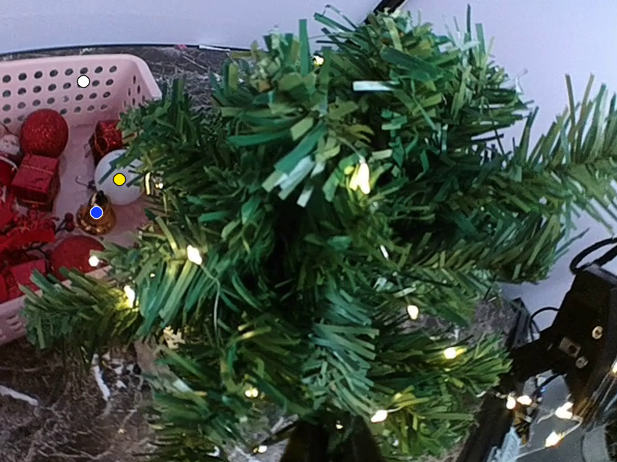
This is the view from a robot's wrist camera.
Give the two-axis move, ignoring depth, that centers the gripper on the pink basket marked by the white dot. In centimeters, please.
Needs 22.5 centimeters to the left and 12.1 centimeters up to point at the pink basket marked by the white dot.

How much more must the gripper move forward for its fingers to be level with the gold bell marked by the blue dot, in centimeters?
The gold bell marked by the blue dot is 17.4 centimeters ahead.

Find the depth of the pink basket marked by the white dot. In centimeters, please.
It's roughly 25.4 centimeters from the lens.

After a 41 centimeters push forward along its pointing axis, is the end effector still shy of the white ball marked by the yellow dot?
no

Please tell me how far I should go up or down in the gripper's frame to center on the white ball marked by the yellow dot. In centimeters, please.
The white ball marked by the yellow dot is 3.0 centimeters up.

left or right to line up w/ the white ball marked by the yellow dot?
Left!

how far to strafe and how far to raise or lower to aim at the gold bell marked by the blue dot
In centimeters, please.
18.8 centimeters to the left and 0.9 centimeters up, then it's aligned.

